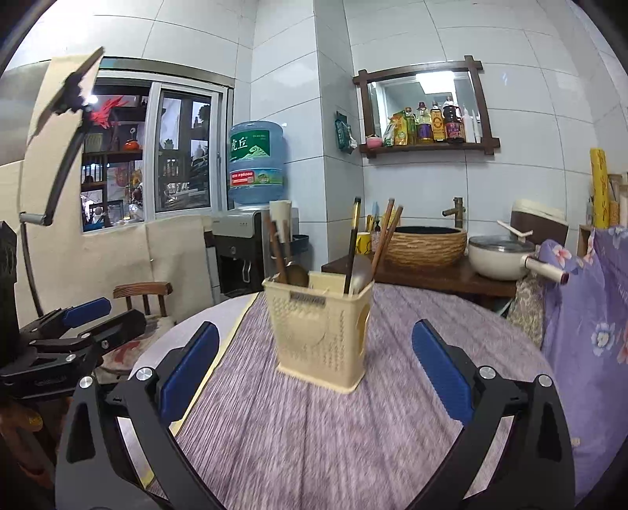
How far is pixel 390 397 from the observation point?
27.9 centimetres

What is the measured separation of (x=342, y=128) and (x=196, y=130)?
29.84 inches

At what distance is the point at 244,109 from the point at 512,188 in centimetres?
150.7

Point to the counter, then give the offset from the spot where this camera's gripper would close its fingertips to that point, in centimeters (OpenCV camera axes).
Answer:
(314, 451), offset (-0.2, 18.3, 7.1)

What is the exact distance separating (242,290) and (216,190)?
1.748 feet

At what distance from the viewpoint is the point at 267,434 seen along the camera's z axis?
22.5 cm

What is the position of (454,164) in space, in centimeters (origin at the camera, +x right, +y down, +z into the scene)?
(70.6, -44.9, 101.3)

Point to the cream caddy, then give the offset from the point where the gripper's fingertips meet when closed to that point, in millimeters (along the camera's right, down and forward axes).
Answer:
(320, 334), offset (6, 66, 168)

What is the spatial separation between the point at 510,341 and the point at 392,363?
0.847 feet

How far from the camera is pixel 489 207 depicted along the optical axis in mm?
948

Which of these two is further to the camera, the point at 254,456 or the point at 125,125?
the point at 125,125

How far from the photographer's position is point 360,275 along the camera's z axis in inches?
11.85

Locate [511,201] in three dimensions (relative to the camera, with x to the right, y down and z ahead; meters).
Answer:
(0.962, -0.252, 0.870)

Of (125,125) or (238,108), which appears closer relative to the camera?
(125,125)

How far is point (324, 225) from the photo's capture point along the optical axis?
1069 mm

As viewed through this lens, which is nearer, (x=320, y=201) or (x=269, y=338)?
(x=269, y=338)

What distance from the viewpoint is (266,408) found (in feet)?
0.891

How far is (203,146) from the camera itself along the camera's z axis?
3.584 ft

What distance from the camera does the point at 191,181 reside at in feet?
3.517
